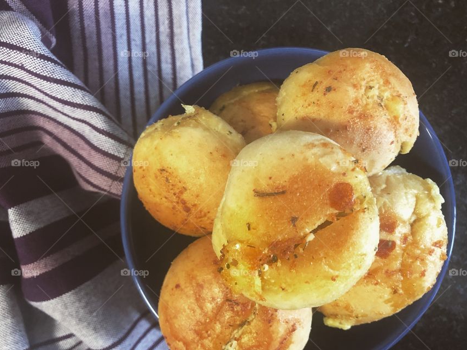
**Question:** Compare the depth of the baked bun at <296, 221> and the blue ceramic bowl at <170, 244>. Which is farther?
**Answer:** the blue ceramic bowl

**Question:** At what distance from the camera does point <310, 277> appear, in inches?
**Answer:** 10.8 inches

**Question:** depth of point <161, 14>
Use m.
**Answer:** 0.374 metres

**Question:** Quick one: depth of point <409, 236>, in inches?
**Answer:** 12.2 inches

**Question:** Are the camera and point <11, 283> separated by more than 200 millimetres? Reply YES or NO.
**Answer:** YES

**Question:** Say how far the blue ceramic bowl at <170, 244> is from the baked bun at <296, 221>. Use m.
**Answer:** 0.104 metres

